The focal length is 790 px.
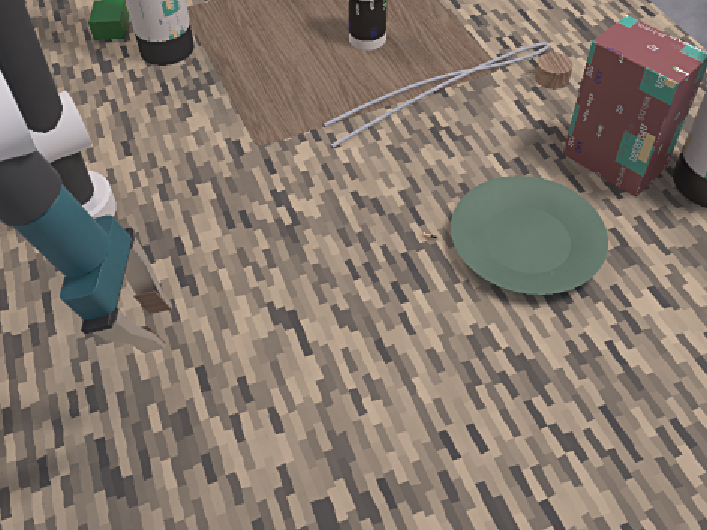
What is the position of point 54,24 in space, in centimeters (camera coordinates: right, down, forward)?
(-43.6, -35.0, 111.8)

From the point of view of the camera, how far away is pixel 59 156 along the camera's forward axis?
78.6 cm

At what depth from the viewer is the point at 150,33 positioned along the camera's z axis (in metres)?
1.01

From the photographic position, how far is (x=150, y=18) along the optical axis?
0.99 meters

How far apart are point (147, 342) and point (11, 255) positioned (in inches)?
13.14

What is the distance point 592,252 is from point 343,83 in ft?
1.30

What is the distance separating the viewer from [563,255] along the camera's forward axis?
84.5cm

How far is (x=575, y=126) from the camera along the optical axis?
89.9cm

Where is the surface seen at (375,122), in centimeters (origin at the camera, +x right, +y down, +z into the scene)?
(2.7, -17.8, 97.4)

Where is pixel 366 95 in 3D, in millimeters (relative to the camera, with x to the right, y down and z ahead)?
(17, -221, 1012)

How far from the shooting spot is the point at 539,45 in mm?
1064

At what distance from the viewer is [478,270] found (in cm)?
81.9

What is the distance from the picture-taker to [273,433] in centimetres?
73.0

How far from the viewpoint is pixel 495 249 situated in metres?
0.85
